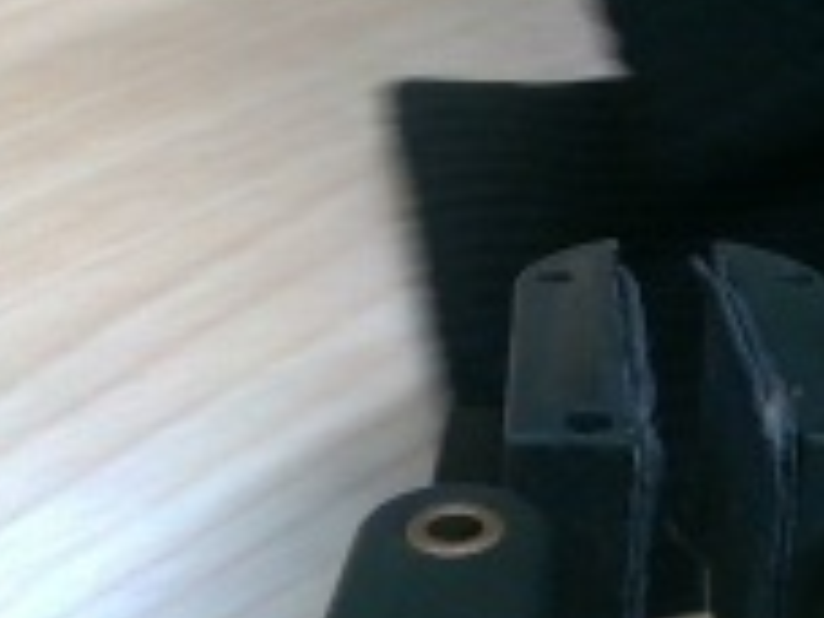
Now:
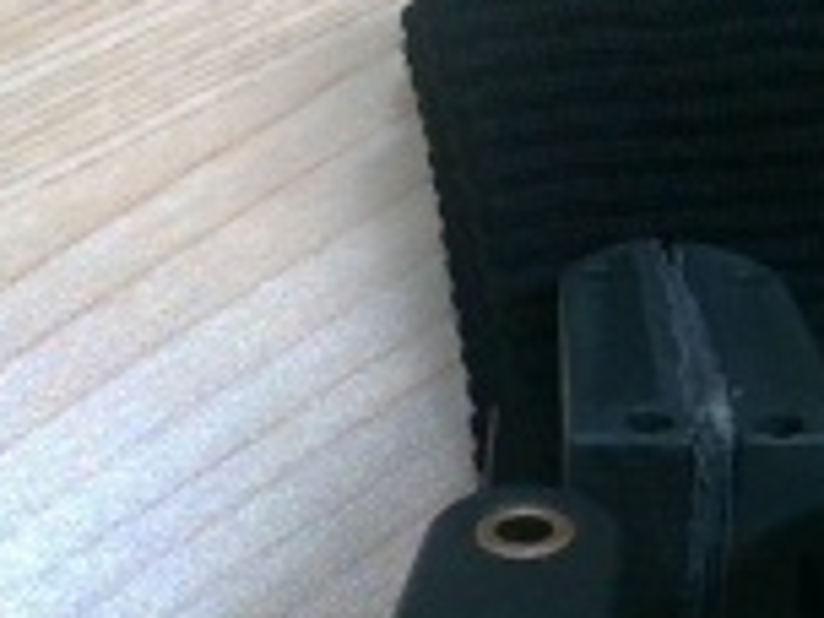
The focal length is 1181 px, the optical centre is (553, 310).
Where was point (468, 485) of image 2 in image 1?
hidden
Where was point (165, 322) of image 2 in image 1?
[184, 397]
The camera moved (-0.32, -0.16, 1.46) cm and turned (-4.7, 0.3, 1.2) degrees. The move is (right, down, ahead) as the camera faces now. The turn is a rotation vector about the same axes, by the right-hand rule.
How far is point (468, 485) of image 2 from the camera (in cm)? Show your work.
Match in image 1: hidden, so can't triangulate
Depth by eye: about 11.6 cm
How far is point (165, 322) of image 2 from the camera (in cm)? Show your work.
Match in image 1: (184, 397)
Lens distortion: small
With the camera's turn undone = (184, 397) rotated by (4.7, -0.3, -1.2) degrees = (179, 308)
Shift in x = 179 - 165 = 14 px
Pixels from centre = 179 - 553 = -374 px
Depth = (focal length * move right - pixels from centre * move ahead) / shift = (1181 * (-0.32) - (-374) * 1.46) / 14 = (-377.92 - (-546.04)) / 14 = 168.12 / 14 = 12.0 cm
